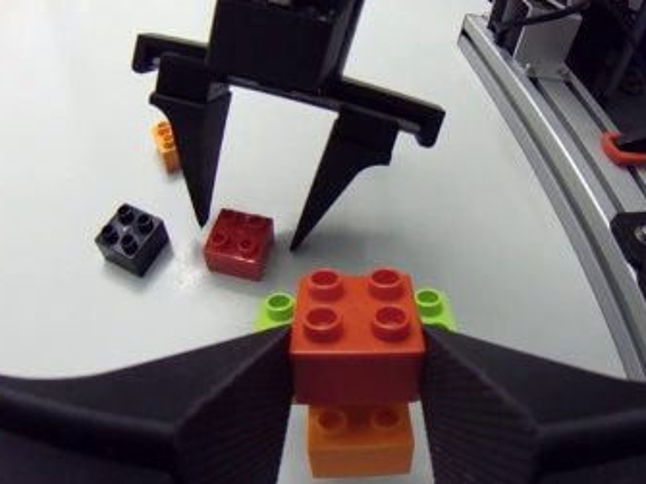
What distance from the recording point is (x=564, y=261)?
0.261 meters

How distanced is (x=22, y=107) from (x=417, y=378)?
1.367 feet

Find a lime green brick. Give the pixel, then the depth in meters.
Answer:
(430,305), 0.127 meters

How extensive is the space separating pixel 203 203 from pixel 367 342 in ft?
0.528

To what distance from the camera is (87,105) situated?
0.332 m

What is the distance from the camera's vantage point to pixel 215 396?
2.12 inches

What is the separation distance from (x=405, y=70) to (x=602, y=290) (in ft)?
0.853

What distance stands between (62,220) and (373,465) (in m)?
0.250

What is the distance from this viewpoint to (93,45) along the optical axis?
0.393 meters

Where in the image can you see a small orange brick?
(168,139)

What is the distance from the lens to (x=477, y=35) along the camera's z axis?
37.1 cm

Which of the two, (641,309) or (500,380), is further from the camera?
(641,309)

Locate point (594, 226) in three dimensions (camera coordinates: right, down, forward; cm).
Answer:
(17.3, -0.8, 24.1)

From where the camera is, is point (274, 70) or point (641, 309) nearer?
point (274, 70)

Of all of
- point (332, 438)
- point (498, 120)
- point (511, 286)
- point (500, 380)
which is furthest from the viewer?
point (498, 120)

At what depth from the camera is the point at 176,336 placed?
0.724 feet

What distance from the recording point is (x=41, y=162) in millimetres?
290

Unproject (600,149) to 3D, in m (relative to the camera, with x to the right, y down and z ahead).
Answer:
(0.205, -0.067, 0.272)

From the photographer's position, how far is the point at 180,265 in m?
0.246
